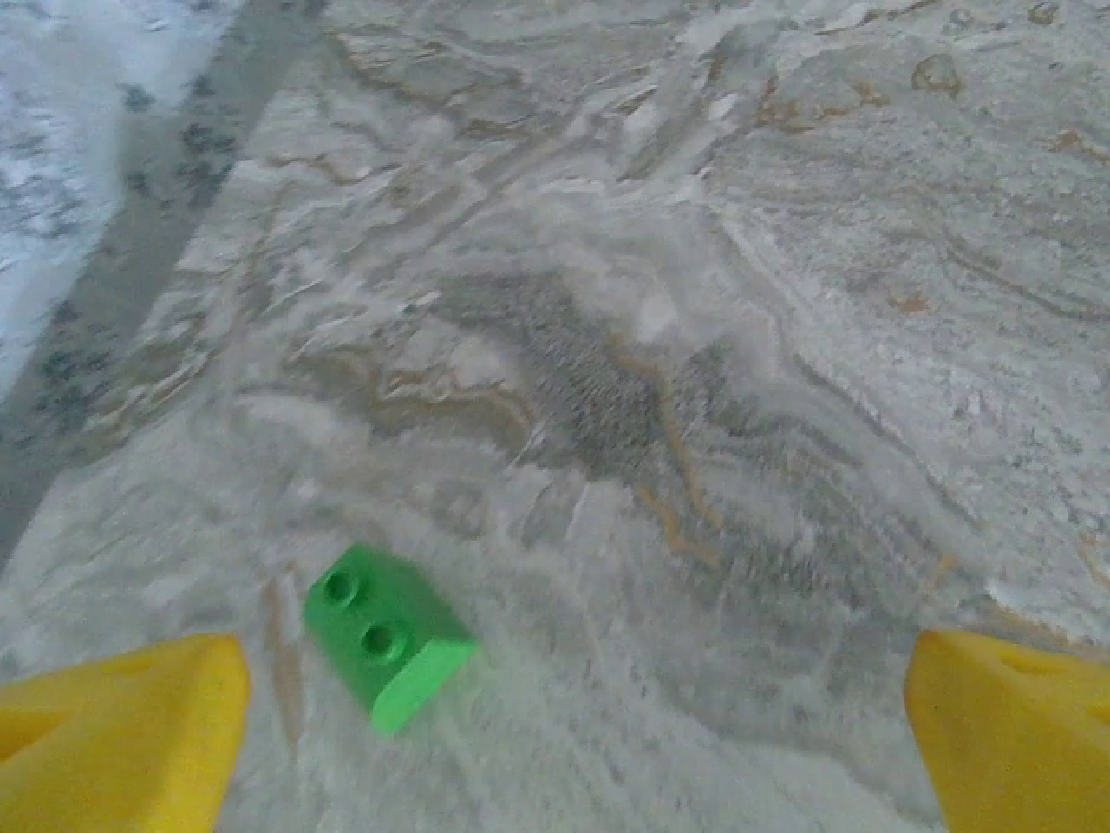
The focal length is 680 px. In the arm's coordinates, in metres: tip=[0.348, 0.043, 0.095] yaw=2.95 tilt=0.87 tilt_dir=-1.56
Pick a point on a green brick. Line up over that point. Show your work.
Green brick: pixel (385, 637)
Going straight down, the gripper lands at: (648, 689)
Error right in the picture: about -0.054 m
Error up in the picture: about 0.010 m
Picture right, in the arm's axes = (cos(yaw), sin(yaw)) = (cos(2.95), sin(2.95)) = (-0.982, 0.190)
Picture up, in the arm's axes = (-sin(yaw), cos(yaw)) = (-0.190, -0.982)
Move = error right * picture right + error up * picture up = -0.054 * (-0.982, 0.190) + 0.010 * (-0.190, -0.982) = (0.051, -0.020) m
New position = tip + move = (0.348, 0.043) + (0.051, -0.020) = (0.399, 0.023) m
Length of the move = sqrt(0.051^2 + (-0.020)^2) = 0.055 m
Lined up to begin with (within 0.02 m)? 0.055 >= 0.02, so no
